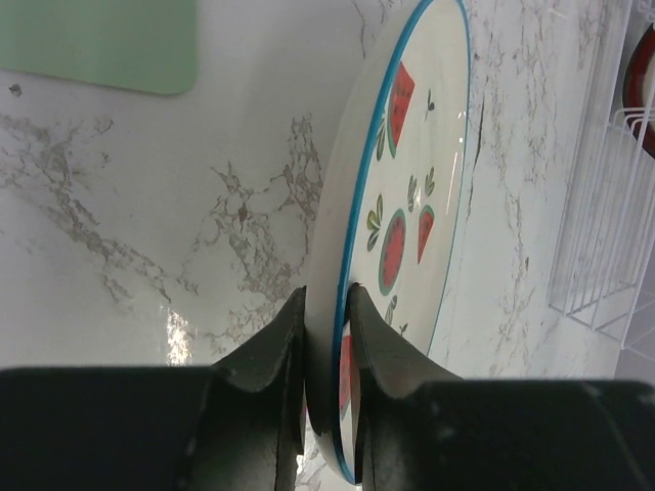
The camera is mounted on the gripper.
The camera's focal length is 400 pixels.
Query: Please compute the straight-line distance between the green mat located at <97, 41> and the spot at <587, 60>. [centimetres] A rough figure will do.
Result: 41 cm
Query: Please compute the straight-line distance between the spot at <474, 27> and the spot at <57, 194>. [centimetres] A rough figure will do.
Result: 26 cm
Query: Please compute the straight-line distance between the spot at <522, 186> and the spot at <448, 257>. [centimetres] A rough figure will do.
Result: 12 cm
